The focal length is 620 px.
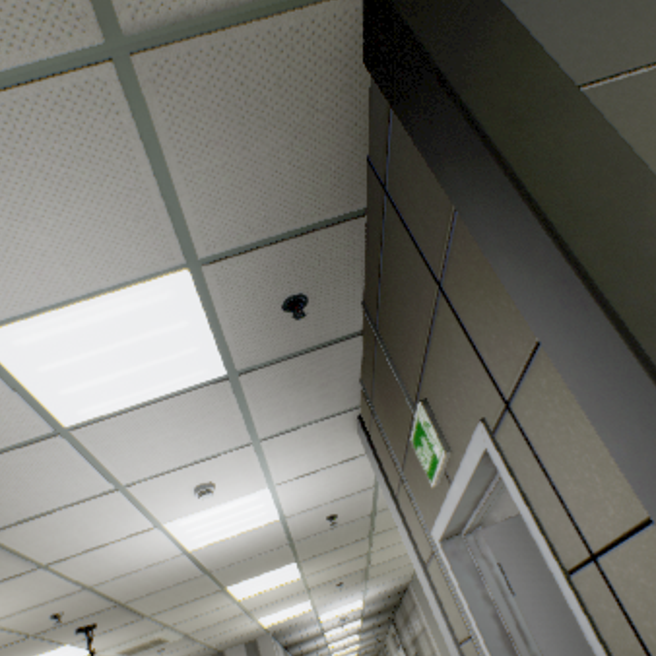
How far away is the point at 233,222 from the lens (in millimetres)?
2591

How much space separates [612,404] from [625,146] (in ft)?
2.03

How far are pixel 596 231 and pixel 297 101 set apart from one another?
1.24 meters

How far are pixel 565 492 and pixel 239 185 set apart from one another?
159cm

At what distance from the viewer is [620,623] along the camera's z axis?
167 cm

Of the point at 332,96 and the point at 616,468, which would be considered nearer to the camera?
the point at 616,468

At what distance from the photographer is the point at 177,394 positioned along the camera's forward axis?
3.52 m

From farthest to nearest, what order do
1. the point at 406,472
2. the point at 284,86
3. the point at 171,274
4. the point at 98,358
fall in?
the point at 406,472, the point at 98,358, the point at 171,274, the point at 284,86

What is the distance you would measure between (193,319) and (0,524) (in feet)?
7.65

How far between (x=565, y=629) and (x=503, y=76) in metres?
2.71

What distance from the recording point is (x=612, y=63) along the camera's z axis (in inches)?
68.6

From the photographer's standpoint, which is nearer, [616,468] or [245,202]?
[616,468]

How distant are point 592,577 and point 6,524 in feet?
12.5

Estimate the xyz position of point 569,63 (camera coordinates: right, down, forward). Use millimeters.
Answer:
(636, -695, 1748)

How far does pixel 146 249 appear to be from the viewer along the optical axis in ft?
8.31

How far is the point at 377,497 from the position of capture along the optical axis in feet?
21.7

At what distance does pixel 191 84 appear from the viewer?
6.70ft

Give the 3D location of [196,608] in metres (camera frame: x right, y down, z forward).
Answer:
(-1.77, 3.76, 7.95)

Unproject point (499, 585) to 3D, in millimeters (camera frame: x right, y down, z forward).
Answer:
(903, 1373, 3241)

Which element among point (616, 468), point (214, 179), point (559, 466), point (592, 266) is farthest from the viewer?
point (214, 179)

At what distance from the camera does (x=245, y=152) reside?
2.33 metres

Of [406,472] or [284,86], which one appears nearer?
[284,86]

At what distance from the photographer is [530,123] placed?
1.59 m
